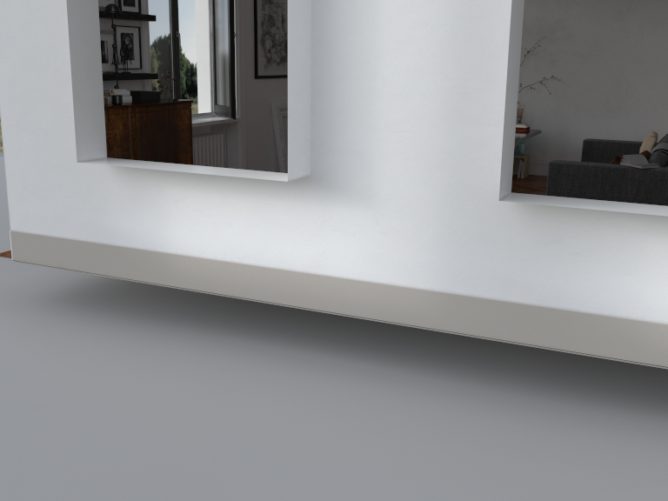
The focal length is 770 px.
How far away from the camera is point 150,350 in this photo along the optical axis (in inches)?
213

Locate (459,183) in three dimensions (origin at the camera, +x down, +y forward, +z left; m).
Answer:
(-0.39, 4.48, -0.73)

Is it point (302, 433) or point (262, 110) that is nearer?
point (302, 433)

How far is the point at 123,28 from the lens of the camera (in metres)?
6.97

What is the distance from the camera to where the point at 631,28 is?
1013cm

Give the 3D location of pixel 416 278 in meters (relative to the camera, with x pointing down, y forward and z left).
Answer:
(0.17, 4.73, -0.50)

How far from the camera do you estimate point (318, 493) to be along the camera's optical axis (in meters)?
3.67

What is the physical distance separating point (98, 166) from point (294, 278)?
172 centimetres

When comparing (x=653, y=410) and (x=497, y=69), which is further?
(x=653, y=410)

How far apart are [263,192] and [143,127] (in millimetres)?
1825

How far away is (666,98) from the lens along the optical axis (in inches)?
399

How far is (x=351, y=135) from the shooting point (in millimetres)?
4704

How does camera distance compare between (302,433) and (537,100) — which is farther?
(537,100)

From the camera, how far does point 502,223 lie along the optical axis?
4.42 meters

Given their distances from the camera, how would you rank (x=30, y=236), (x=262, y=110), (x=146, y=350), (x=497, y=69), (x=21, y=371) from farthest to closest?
(x=262, y=110) → (x=30, y=236) → (x=146, y=350) → (x=21, y=371) → (x=497, y=69)

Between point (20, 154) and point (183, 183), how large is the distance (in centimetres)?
150

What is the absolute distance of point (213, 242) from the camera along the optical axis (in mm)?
5315

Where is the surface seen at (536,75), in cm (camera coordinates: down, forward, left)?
(-246, 1078, -284)

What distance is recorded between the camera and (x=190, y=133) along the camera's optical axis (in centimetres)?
705

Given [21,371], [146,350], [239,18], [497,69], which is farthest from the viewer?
[239,18]

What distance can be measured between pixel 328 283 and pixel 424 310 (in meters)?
0.67

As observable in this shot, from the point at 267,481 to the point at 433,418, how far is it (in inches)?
44.4

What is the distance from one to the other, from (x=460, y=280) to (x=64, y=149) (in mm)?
3094
